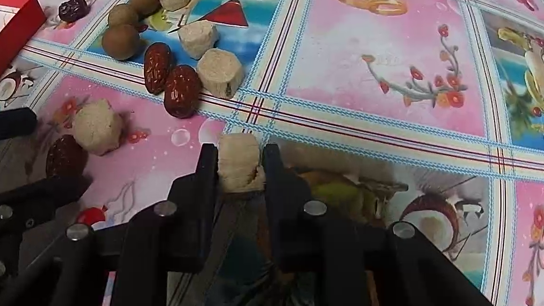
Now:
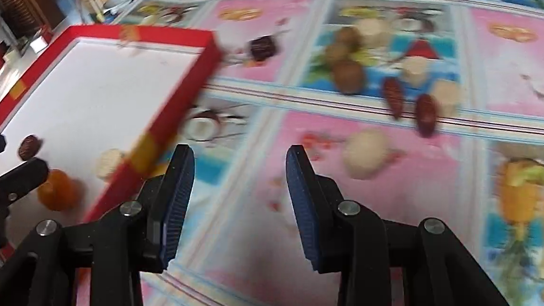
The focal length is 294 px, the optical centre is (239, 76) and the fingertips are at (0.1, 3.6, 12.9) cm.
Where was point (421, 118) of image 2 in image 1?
[169, 94]
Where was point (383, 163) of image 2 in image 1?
[119, 141]
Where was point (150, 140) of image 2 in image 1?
out of view
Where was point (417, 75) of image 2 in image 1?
[189, 43]
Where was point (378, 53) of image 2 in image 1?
[176, 16]
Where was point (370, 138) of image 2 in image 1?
[96, 110]
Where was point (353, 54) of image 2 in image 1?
[150, 17]
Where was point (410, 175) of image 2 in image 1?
[144, 160]
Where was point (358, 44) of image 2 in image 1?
[160, 6]
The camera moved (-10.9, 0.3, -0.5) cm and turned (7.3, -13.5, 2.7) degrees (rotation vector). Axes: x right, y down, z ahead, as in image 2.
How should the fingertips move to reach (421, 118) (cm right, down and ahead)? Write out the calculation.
Same point in image 1: (169, 94)
Lens distortion: too large to triangulate
Depth by eye ≈ 14.9 cm
Right of the camera ≈ 10.8 cm
Down from the camera ≈ 2.5 cm
Offset = (right, down, depth) − fingertips = (10.8, 2.5, 14.9) − (0.1, 3.6, 12.9) = (10.7, -1.1, 2.0) cm
Between the fingers? no
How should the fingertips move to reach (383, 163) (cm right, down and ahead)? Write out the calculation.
Same point in image 1: (119, 141)
Lens distortion: too large to triangulate
Depth by eye ≈ 13.9 cm
Right of the camera ≈ 7.7 cm
Down from the camera ≈ 4.7 cm
Offset = (right, down, depth) − fingertips = (7.7, 4.7, 13.9) − (0.1, 3.6, 12.9) = (7.6, 1.1, 1.0) cm
Between the fingers? no
